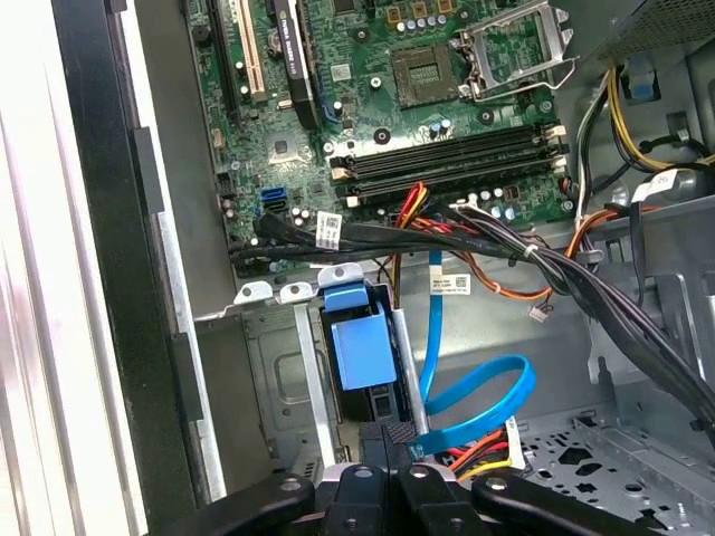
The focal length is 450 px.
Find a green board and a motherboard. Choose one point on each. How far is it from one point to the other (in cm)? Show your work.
Green board: at (355, 47), depth ≈ 31.4 cm
Motherboard: at (341, 103), depth ≈ 30.6 cm
Gap across the image ≈ 4.5 cm
Depth gap = 31.4 - 30.6 = 0.8 cm
Distance = sqrt(gap across the image^2 + depth gap^2) = sqrt(4.5^2 + 0.8^2) = 4.6 cm
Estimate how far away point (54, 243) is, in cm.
33.0
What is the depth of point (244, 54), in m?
0.306
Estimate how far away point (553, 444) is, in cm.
29.6
